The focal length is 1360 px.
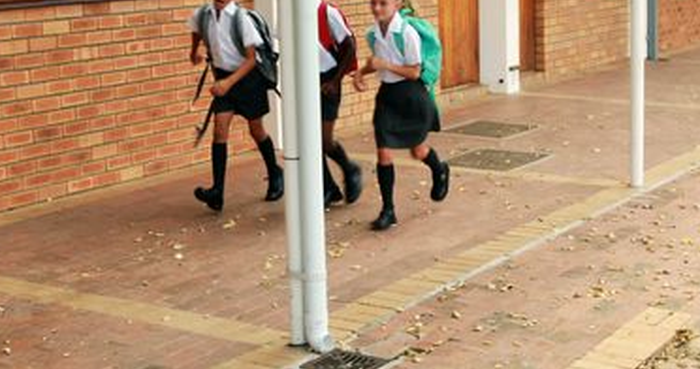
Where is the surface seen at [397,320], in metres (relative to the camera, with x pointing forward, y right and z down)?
(6.29, 0.22, 0.63)

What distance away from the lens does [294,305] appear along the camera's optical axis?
5.83 m

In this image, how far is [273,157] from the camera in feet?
29.4

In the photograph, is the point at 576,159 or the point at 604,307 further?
the point at 576,159

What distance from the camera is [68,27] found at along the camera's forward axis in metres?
9.21

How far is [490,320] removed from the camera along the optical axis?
6252 mm

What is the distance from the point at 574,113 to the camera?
13.0 meters

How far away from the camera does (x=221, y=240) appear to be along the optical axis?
798 centimetres

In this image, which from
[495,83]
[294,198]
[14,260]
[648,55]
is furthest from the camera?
[648,55]

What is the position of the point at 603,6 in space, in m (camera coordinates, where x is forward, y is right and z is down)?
(16.97, 3.15, -2.21)

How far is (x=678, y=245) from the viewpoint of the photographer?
25.1ft

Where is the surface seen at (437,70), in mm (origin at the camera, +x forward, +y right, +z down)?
(8288, 532, -692)

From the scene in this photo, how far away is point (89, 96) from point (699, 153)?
4.74m

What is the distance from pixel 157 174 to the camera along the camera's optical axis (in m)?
10.0

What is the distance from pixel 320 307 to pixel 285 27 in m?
1.20

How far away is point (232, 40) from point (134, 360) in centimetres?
313

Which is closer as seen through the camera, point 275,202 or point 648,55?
point 275,202

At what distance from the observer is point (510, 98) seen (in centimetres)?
1427

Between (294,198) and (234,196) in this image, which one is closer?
(294,198)

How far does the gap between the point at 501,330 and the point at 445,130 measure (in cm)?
614

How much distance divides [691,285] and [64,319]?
308 centimetres

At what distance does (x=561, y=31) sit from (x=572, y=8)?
437mm

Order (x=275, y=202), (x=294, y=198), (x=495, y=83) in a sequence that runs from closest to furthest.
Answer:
(x=294, y=198), (x=275, y=202), (x=495, y=83)
